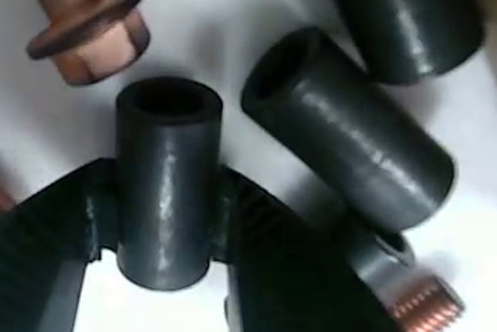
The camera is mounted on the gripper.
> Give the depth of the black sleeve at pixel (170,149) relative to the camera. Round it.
Estimated at 10 cm.
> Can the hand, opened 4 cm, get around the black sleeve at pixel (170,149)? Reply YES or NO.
YES
